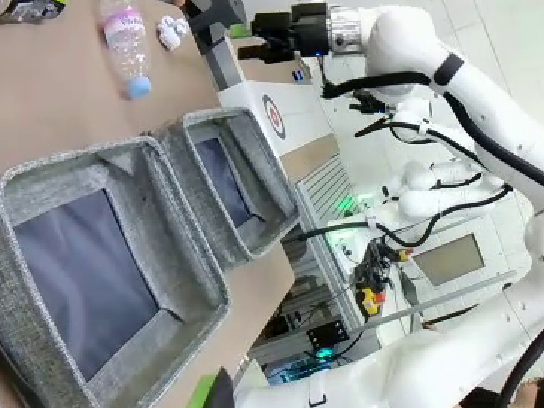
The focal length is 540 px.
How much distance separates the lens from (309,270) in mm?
1994

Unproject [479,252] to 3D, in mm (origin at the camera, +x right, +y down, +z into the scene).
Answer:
(1103, 251, 2748)

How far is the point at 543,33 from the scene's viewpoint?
3159mm

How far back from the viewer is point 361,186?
10.699 ft

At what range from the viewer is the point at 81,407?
37.0cm

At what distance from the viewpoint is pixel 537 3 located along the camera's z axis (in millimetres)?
3135

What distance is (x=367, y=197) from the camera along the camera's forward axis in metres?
2.766

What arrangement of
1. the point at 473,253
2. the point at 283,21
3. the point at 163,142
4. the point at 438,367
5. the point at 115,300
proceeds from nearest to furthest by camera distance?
the point at 115,300 < the point at 163,142 < the point at 438,367 < the point at 283,21 < the point at 473,253

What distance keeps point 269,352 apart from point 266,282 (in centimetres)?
122.8

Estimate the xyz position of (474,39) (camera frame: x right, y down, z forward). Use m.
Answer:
(1.295, -1.111, 3.296)

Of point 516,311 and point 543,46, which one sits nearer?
point 516,311

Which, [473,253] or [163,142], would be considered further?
[473,253]

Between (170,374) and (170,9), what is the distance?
73.4 centimetres

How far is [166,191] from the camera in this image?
24.31 inches

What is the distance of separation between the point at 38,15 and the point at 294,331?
1.701 meters

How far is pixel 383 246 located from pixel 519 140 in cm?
167.3

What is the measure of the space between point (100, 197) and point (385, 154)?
2.803 metres

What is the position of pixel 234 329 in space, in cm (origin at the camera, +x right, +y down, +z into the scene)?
(-5.6, 18.0, 76.9)

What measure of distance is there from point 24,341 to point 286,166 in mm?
1615

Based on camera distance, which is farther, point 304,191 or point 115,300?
point 304,191

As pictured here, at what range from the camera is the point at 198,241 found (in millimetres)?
624

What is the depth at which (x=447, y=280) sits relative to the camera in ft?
9.462

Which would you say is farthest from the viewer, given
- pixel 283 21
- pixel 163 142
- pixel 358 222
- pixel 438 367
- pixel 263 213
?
pixel 358 222
